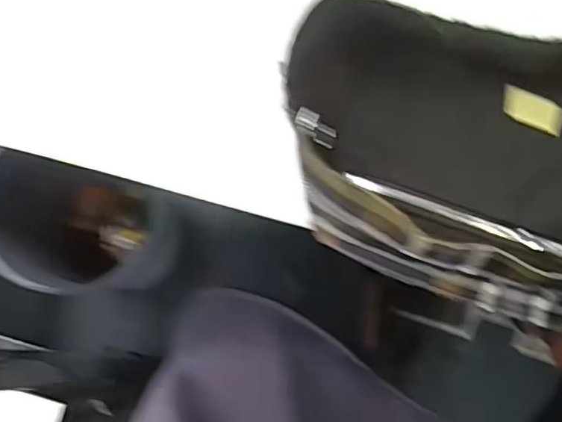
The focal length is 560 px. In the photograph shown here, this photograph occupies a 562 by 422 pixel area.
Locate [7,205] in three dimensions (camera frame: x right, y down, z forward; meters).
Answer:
(-0.446, -0.002, 0.996)

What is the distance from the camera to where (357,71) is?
291 millimetres

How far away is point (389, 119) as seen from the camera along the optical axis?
303mm

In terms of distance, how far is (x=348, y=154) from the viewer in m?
0.299

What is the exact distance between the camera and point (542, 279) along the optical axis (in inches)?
9.14

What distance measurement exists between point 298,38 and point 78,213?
0.868 meters

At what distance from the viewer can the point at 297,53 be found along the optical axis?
0.853ft

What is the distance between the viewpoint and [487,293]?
0.911 feet

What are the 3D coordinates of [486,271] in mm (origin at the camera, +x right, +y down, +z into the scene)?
(95, 28, 249)

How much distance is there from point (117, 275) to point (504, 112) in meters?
0.669

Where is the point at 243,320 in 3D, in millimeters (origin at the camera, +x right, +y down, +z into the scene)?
(-26, 80, 400)

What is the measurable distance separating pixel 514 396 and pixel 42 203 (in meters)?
0.925

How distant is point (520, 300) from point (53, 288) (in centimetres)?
69.6

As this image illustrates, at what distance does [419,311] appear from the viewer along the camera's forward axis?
3.213 feet

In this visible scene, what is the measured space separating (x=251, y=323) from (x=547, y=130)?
0.753ft

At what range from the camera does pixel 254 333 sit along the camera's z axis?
39.4 centimetres

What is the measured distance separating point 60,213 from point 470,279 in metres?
0.896

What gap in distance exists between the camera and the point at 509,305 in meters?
0.277
